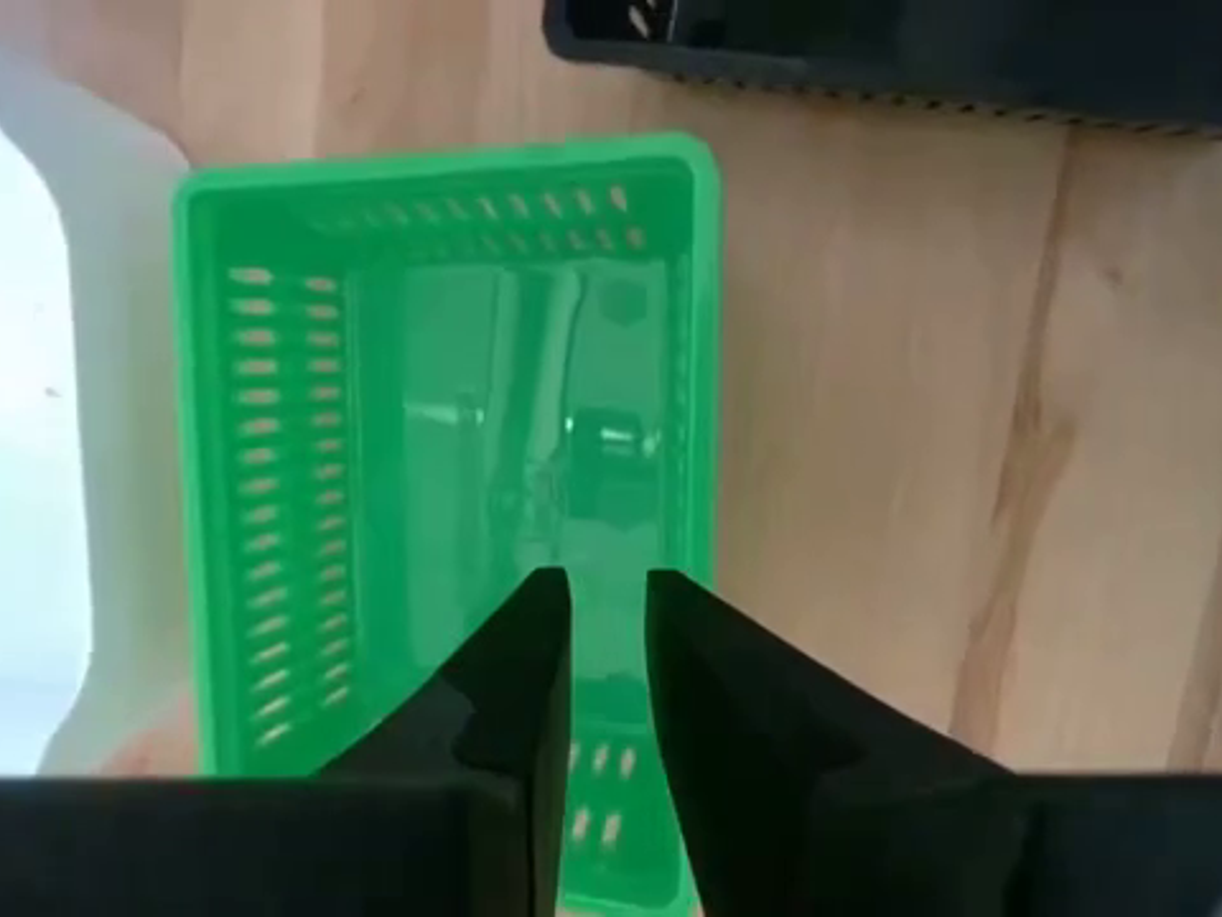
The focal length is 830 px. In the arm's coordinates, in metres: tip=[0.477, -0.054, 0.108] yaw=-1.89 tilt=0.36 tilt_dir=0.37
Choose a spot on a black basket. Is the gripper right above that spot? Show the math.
Black basket: at (1149, 64)
Spot straight below the gripper: (670, 511)
Offset right in the picture ≈ 0.103 m
Offset up in the picture ≈ 0.100 m
Picture right, in the arm's axes = (cos(yaw), sin(yaw)) = (cos(-1.89), sin(-1.89)) = (-0.314, -0.949)
Picture up, in the arm's axes = (-sin(yaw), cos(yaw)) = (0.949, -0.314)
Move = offset right * picture right + offset up * picture up = 0.103 * (-0.314, -0.949) + 0.100 * (0.949, -0.314) = (0.063, -0.129) m
New position = tip + move = (0.477, -0.054) + (0.063, -0.129) = (0.540, -0.183) m
Length of the move = sqrt(0.063^2 + (-0.129)^2) = 0.144 m
Lined up (within 0.02 m)? 0.144 >= 0.02, so no
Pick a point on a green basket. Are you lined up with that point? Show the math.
Green basket: at (449, 306)
Spot straight below the gripper: (670, 511)
Offset right in the picture ≈ -0.059 m
Offset up in the picture ≈ 0.054 m
Picture right, in the arm's axes = (cos(yaw), sin(yaw)) = (cos(-1.89), sin(-1.89)) = (-0.314, -0.949)
Picture up, in the arm's axes = (-sin(yaw), cos(yaw)) = (0.949, -0.314)
Move = offset right * picture right + offset up * picture up = -0.059 * (-0.314, -0.949) + 0.054 * (0.949, -0.314) = (0.070, 0.039) m
New position = tip + move = (0.477, -0.054) + (0.070, 0.039) = (0.547, -0.015) m
Length of the move = sqrt(0.070^2 + 0.039^2) = 0.080 m
Lined up (within 0.02 m)? 0.080 >= 0.02, so no
